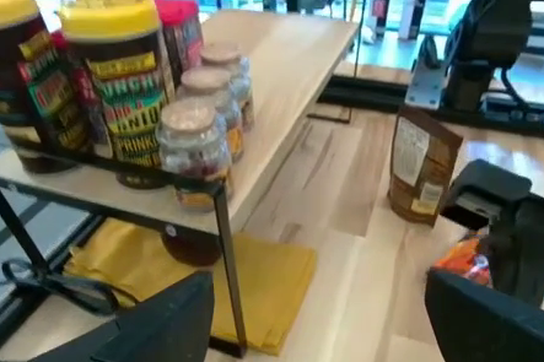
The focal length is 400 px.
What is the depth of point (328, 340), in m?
0.345
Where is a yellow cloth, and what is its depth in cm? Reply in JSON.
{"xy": [123, 258], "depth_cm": 39.7}
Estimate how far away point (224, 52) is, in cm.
27.7
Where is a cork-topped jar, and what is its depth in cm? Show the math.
Position in the image: (205, 80)
Edge pixels: (191, 69), (242, 130)
Span in pixels = √((242 − 191)² + (130 − 69)²) = 80 px
True span ≈ 5.1 cm
Depth = focal length × true span ÷ span in pixels = 400 × 5.1 ÷ 80 = 25.5 cm
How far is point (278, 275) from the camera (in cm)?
38.6
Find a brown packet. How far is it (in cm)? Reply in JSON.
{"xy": [426, 145], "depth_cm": 38.3}
